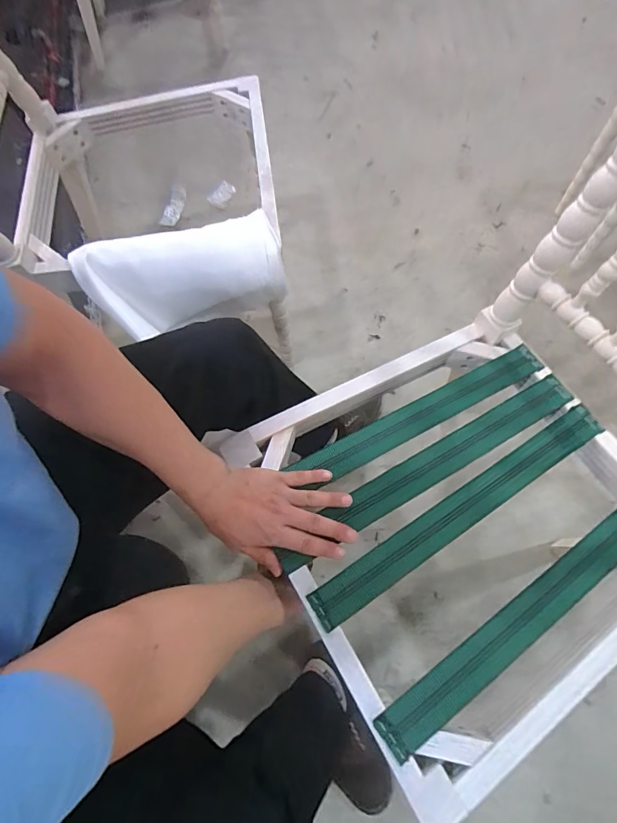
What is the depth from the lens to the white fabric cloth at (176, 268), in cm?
72.1
